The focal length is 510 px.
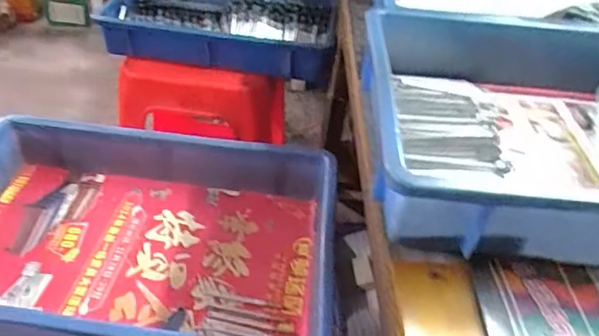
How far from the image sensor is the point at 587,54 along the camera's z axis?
58.3 cm

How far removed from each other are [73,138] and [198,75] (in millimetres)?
322

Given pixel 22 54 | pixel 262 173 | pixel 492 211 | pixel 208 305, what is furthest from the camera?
pixel 22 54

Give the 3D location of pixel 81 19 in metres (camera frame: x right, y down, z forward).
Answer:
(-0.907, -0.612, 2.032)

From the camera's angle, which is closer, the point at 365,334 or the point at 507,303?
the point at 507,303

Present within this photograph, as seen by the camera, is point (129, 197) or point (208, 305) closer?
point (208, 305)

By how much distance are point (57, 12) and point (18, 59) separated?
12.12 inches

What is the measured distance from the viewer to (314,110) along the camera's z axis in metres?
1.706

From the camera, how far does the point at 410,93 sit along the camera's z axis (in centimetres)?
54.2

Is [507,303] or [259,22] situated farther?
[259,22]

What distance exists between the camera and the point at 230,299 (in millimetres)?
533

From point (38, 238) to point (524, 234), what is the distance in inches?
19.97

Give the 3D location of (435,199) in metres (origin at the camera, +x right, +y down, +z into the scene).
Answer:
(0.089, 0.022, 0.350)

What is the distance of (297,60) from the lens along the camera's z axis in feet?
2.984

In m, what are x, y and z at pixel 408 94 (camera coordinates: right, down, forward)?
(0.110, -0.075, 0.540)

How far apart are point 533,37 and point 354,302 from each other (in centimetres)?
68.3

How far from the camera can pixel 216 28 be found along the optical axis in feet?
3.048

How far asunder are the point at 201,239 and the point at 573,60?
0.460 m

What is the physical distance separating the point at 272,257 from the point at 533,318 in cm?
29.7

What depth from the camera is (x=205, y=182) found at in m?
0.662

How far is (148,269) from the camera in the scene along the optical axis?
555mm

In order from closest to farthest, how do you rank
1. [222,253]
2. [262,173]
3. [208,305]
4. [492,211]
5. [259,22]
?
[492,211] < [208,305] < [222,253] < [262,173] < [259,22]

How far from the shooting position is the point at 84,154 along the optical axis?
643mm
